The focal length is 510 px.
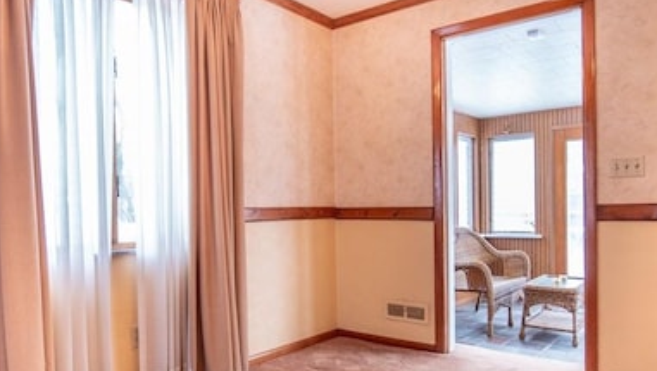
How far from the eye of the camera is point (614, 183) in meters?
2.77

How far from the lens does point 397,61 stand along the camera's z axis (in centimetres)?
369

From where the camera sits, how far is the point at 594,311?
2803 mm

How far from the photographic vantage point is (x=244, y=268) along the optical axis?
2910 mm

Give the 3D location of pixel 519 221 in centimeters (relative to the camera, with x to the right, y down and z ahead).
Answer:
(261, 50, 698)

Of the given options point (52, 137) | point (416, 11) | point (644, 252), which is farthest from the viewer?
point (416, 11)

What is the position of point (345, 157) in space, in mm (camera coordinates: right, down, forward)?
(131, -202, 3923)

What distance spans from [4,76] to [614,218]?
9.65ft

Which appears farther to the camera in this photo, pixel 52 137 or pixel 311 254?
pixel 311 254

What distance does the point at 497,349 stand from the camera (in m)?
3.57

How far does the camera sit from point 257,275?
3.30 m

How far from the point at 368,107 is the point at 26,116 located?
2.34m

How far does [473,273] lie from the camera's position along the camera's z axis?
4.27 m

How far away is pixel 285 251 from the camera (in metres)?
3.51

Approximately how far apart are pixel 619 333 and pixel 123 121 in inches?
112

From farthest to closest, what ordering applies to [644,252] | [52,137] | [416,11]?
1. [416,11]
2. [644,252]
3. [52,137]

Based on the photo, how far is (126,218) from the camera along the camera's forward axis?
264cm

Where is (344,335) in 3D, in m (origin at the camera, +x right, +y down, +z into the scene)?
(0.12, 1.15, 3.87)

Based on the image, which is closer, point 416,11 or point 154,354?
point 154,354

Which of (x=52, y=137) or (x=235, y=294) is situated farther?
(x=235, y=294)

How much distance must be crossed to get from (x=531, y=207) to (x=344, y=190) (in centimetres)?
393

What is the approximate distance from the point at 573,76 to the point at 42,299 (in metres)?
5.03

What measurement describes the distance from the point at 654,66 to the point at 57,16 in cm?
290
